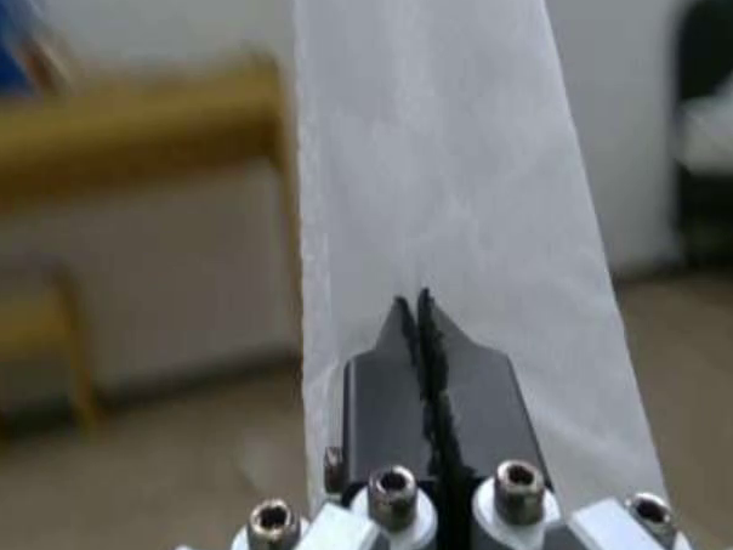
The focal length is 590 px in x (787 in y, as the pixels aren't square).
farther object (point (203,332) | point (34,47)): Point (203,332)
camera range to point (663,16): 2.43 m
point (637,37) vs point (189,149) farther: Point (637,37)
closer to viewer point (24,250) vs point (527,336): Point (527,336)
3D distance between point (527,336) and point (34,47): 1.82 m
